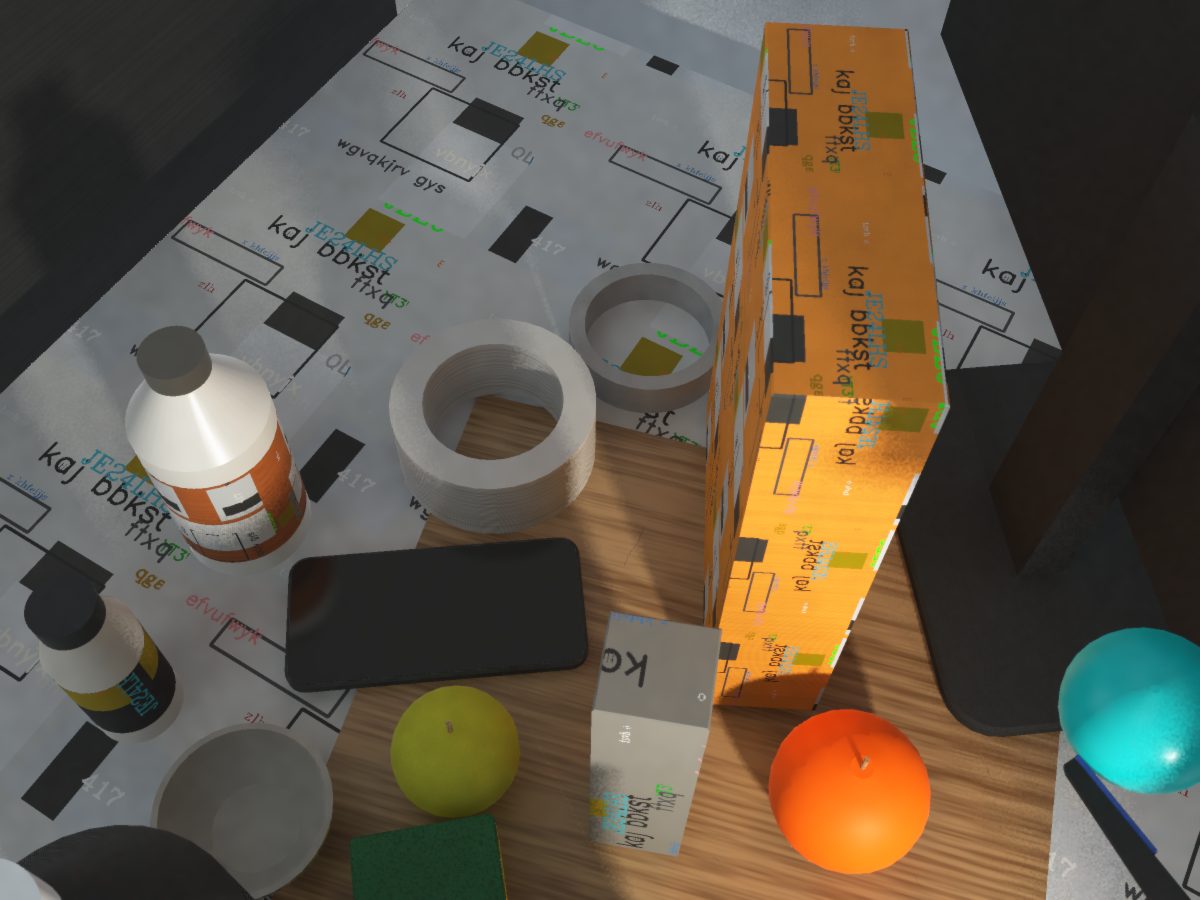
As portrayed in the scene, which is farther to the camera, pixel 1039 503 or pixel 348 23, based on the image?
pixel 348 23

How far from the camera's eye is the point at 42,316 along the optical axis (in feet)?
2.676

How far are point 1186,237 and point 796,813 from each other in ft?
0.940

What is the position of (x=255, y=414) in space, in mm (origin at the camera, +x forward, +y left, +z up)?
(582, 163, 17)

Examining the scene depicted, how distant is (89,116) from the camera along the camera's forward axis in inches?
30.46

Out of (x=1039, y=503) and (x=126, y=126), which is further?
(x=126, y=126)

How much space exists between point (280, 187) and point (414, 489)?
0.263 meters

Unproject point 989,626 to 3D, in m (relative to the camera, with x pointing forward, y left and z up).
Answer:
(0.637, -0.201, -0.091)

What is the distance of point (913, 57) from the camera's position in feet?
2.865

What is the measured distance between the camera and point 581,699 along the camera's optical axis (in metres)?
0.623

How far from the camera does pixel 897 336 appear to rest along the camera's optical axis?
407 millimetres

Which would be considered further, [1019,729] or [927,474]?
[927,474]

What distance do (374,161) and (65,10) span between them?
20.3cm

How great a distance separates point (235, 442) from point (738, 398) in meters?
0.236

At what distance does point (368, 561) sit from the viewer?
0.654 meters

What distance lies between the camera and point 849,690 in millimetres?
628

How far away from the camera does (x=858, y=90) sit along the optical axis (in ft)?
1.541
